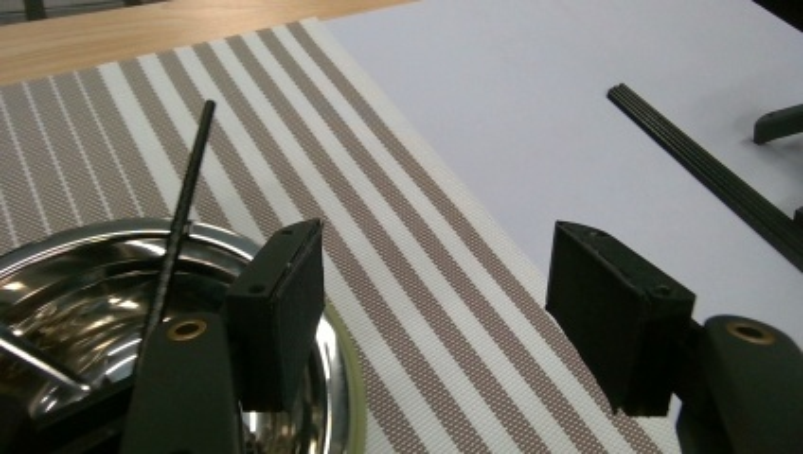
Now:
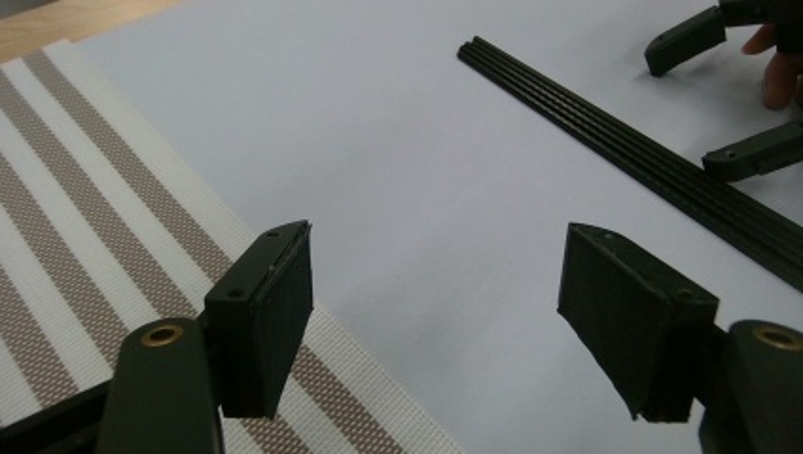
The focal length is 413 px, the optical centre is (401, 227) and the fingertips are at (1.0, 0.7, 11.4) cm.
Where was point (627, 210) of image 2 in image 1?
[726, 241]
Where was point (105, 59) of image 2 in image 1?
[345, 38]
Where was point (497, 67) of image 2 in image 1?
[637, 109]
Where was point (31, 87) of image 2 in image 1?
[294, 48]
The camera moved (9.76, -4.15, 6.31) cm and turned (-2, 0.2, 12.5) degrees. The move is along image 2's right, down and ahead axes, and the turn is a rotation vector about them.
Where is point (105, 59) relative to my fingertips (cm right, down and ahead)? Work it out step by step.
Same point in image 1: (345, 38)
Lens distortion: small
Without the rotation = (345, 38) rotated by (2, -0.2, -12.5) degrees = (301, 37)
Shift in x = 301 − 105 = 196 px
Pixels from centre = 301 − 401 = -100 px
Depth = (focal length × move right − pixels from centre × move ahead) ÷ shift = (413 × 9.76 − (-100) × 6.31) ÷ 196 = (4030.88 − (-631)) ÷ 196 = 4661.88 ÷ 196 = 23.8 cm
Right of the camera ≈ -17.3 cm
Down from the camera ≈ -9.8 cm
Offset = (right, down, depth) − fingertips = (-17.3, -9.8, 23.8) − (1.0, 0.7, 11.4) = (-18.3, -10.5, 12.4) cm
Between the fingers? no
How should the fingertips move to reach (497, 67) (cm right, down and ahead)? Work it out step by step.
Same point in image 1: (637, 109)
Lens distortion: small
Without the rotation = (637, 109) rotated by (2, -0.2, -12.5) degrees = (605, 45)
Shift in x = 605 − 497 = 108 px
Pixels from centre = 605 − 401 = 204 px
Depth = (focal length × move right − pixels from centre × move ahead) ÷ shift = (413 × 9.76 − 204 × 6.31) ÷ 108 = (4030.88 − 1287.24) ÷ 108 = 2743.64 ÷ 108 = 25.4 cm
Right of the camera = (x − centre x) × depth ÷ focal length = (497 − 401) × 25.4 ÷ 413 = 5.9 cm
Down from the camera = (y − centre y) × depth ÷ focal length = (67 − 227) × 25.4 ÷ 413 = -9.8 cm
Offset = (right, down, depth) − fingertips = (5.9, -9.8, 25.4) − (1.0, 0.7, 11.4) = (4.9, -10.5, 14.0) cm
Between the fingers? no
